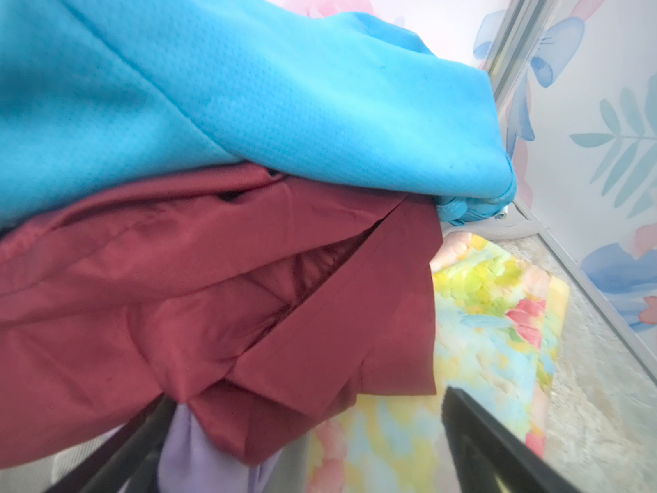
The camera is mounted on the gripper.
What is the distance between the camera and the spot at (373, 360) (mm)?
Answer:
Around 138 millimeters.
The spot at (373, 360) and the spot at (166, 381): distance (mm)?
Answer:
Around 93 millimeters.
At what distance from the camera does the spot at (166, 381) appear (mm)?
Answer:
Around 79 millimeters.
